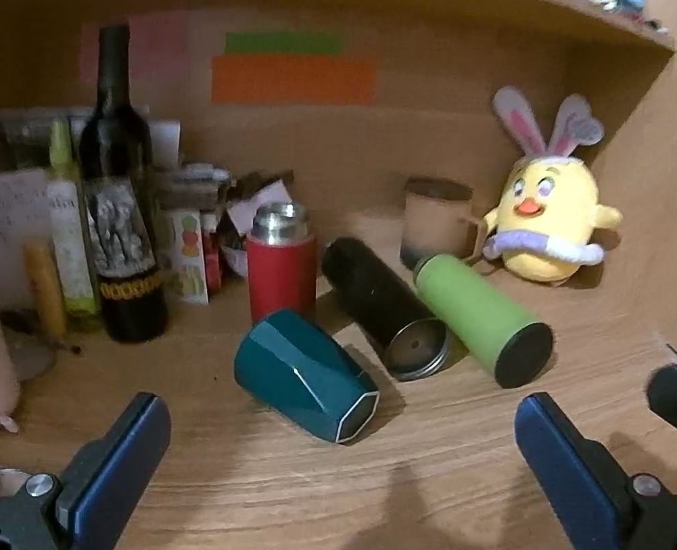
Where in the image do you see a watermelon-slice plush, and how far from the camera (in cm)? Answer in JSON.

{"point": null, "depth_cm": null}

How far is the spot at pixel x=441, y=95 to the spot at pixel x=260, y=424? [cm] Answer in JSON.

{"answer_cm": 47.2}

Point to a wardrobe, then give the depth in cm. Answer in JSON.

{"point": null, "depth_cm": null}

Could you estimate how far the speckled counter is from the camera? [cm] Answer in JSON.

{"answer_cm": null}

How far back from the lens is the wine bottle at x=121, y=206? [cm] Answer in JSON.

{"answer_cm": 31.3}

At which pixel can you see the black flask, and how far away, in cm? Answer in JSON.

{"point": [385, 301], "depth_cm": 36.0}

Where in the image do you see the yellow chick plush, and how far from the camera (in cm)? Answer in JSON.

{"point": [547, 213], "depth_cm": 47.9}

